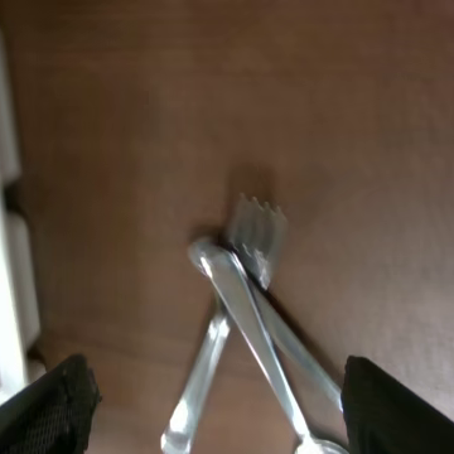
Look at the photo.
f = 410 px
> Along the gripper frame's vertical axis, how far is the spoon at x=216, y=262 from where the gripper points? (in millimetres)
37 millimeters down.
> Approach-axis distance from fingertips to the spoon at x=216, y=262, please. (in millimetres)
About 117 millimeters.
